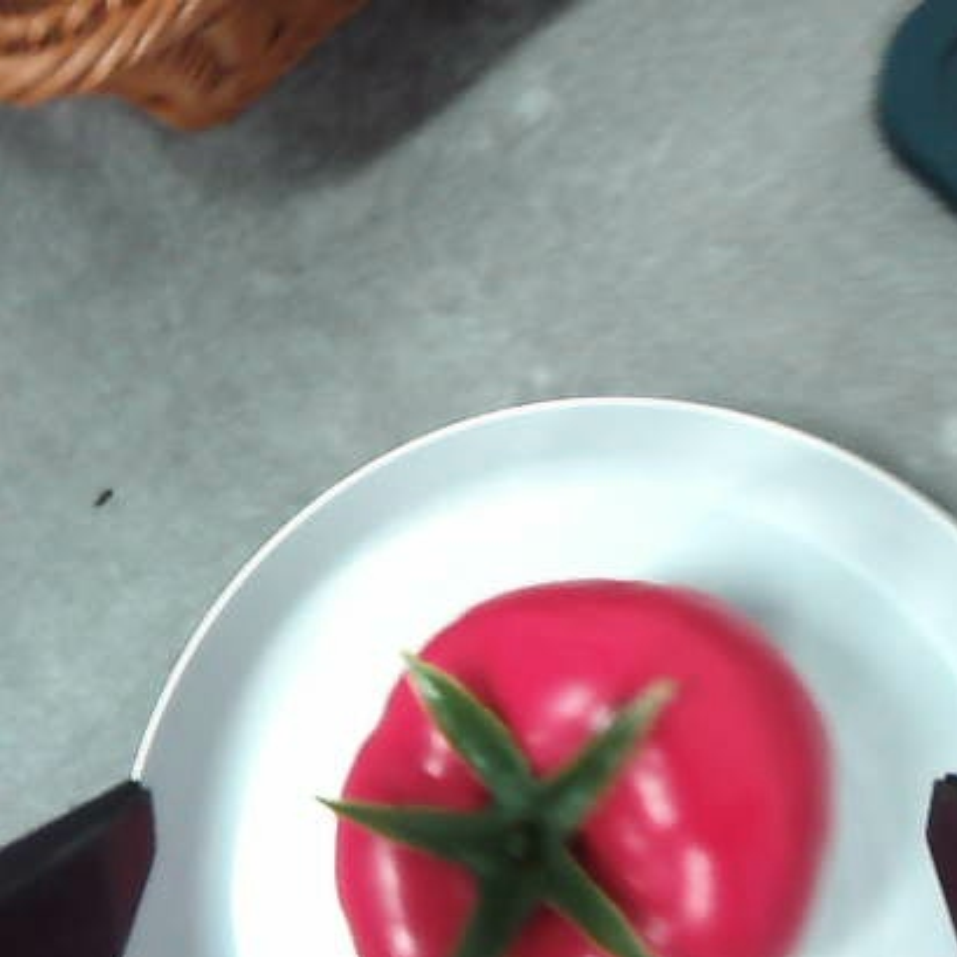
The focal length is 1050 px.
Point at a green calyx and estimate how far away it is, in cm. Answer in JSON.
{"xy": [513, 841], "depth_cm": 14.6}
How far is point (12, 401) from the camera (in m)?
0.253
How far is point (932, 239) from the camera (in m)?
0.229
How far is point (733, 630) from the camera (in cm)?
15.6
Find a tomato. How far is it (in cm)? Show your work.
Position in the image: (691, 848)
Endpoints: (359, 756), (810, 891)
Size in pixels = √((810 − 359)² + (891 − 756)²) = 471 px
Actual size ≈ 6.9 cm
Distance = focal length × actual size / size in pixels = 1050 × 6.9 / 471 = 15.4 cm
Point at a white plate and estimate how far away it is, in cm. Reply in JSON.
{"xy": [939, 672], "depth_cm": 20.4}
